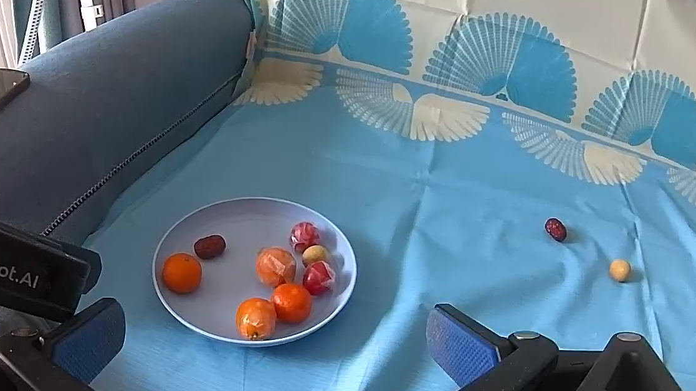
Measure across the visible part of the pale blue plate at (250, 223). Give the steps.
Physical size ≈ 19.8 cm
Edges: (153, 258), (355, 283)
Size in pixels = √((355 - 153)² + (283 - 258)²) = 204 px
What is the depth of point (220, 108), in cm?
76.7
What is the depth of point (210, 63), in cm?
70.9
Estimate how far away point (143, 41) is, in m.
0.608
